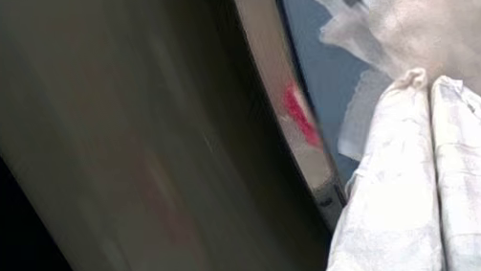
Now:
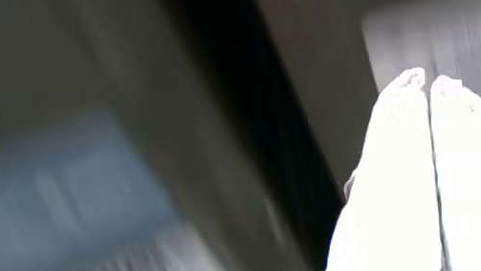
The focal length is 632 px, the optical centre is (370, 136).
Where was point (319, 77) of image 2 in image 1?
out of view
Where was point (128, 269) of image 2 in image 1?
out of view
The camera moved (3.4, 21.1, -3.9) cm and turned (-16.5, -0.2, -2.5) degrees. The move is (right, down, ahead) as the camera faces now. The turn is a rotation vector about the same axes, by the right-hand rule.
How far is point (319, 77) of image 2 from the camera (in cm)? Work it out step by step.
In image 1: out of view, so can't triangulate
Estimated depth ≈ 38.0 cm
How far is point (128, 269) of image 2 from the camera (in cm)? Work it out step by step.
In image 1: out of view, so can't triangulate
Estimated depth ≈ 43.6 cm
